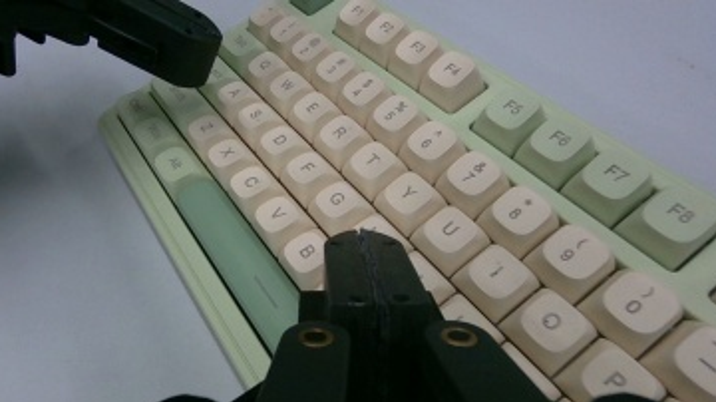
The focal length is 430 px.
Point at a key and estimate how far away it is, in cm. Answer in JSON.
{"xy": [633, 309], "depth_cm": 10.9}
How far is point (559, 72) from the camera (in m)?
0.20
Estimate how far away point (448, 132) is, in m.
0.15
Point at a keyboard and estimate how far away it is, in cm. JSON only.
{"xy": [353, 128], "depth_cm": 16.1}
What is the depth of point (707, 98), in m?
0.18
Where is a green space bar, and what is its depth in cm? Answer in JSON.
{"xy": [265, 293], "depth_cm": 13.5}
